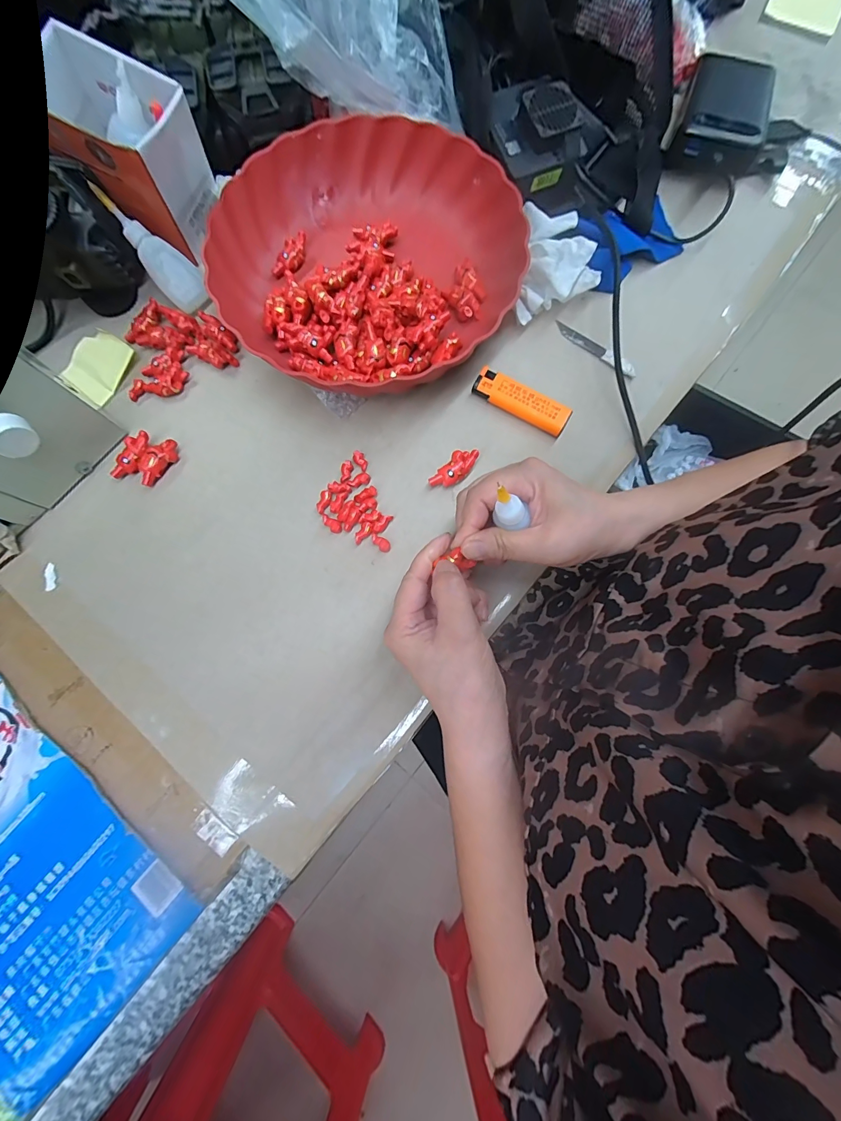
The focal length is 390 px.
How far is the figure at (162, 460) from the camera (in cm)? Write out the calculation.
Edges: (178, 444), (141, 481)
Real size ≈ 4.2 cm
Apparent size = √((178 - 141)² + (481 - 444)²) = 52 px
Depth = focal length × real size / apparent size = 390 × 4.2 / 52 = 31.5 cm
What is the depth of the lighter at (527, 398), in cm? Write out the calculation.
Edges: (477, 377), (566, 424)
Real size ≈ 8.3 cm
Apparent size = √((566 - 477)² + (424 - 377)²) = 101 px
Depth = focal length × real size / apparent size = 390 × 8.3 / 101 = 32.0 cm
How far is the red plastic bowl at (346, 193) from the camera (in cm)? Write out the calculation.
Edges: (202, 254), (528, 254)
Real size ≈ 26.8 cm
Apparent size = 528 - 202 = 326 px
Depth = focal length × real size / apparent size = 390 × 26.8 / 326 = 32.1 cm
